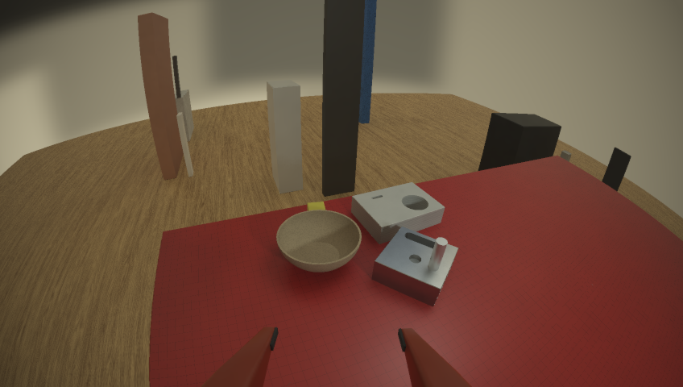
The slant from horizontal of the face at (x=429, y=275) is 1 deg.
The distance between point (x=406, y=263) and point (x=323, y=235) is 118 millimetres.
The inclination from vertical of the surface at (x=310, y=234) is 45 deg.
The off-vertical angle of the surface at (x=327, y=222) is 29 deg.
